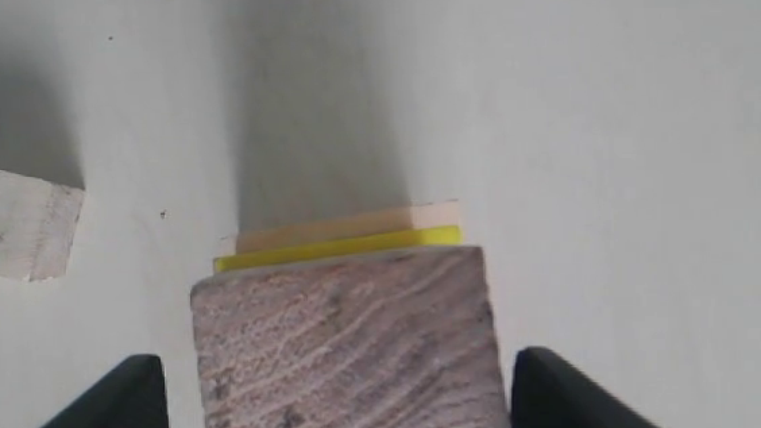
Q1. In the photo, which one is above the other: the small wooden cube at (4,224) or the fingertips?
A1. In the photo, the small wooden cube at (4,224) is above the fingertips.

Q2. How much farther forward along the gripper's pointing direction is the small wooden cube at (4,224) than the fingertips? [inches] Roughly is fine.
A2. It's 5in.

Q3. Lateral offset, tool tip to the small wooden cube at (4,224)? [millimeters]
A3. 124mm to the left.

